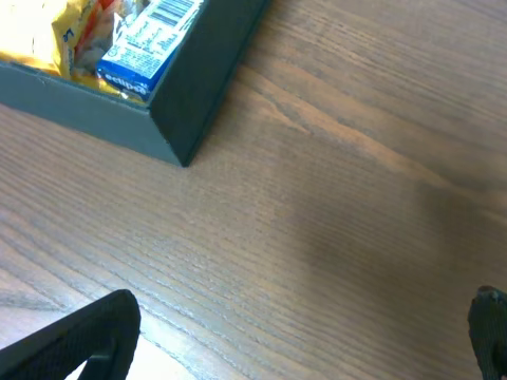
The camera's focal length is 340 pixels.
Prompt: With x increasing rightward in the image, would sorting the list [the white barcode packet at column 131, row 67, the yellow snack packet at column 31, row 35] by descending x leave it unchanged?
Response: Yes.

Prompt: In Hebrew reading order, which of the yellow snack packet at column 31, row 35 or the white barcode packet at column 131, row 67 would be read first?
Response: The white barcode packet.

